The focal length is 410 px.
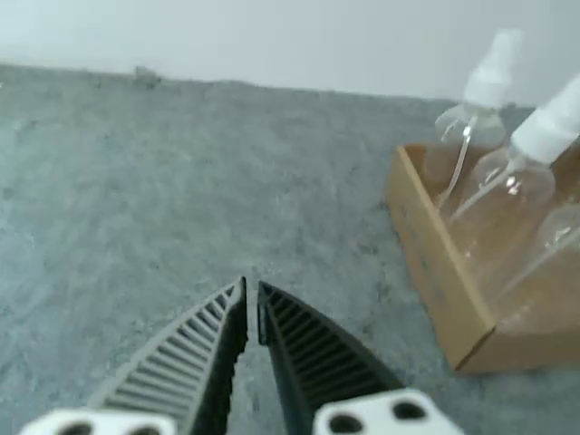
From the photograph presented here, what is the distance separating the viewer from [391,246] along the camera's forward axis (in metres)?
0.332

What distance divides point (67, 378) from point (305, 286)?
6.12 inches

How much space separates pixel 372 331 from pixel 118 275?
17.8 centimetres

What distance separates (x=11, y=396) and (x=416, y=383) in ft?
0.755

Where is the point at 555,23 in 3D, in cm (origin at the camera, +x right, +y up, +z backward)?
(29.7, 21.9, -45.3)

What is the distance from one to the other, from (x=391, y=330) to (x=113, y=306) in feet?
0.603

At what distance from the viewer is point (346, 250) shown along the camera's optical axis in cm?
32.4

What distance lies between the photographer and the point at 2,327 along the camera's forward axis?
0.248 meters

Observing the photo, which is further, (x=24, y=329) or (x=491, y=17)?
(x=491, y=17)

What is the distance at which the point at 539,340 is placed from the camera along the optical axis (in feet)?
0.745

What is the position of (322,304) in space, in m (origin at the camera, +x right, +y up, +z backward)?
(0.023, -0.058, -0.284)

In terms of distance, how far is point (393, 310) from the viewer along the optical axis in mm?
287

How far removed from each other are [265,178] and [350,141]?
0.386 ft

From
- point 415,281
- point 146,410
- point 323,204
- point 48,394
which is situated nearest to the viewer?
point 146,410

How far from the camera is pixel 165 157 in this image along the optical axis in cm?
39.2

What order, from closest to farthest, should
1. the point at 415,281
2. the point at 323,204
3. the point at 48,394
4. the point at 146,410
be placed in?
the point at 146,410, the point at 48,394, the point at 415,281, the point at 323,204

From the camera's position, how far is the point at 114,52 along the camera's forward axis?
0.486 meters

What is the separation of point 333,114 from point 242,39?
0.135 meters

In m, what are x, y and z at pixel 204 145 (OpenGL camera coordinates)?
(-0.086, 0.075, -0.413)

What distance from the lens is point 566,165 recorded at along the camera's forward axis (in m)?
0.366

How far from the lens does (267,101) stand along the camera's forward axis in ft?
1.621

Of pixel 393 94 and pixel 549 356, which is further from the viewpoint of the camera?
pixel 393 94

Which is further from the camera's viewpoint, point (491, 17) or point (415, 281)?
point (491, 17)
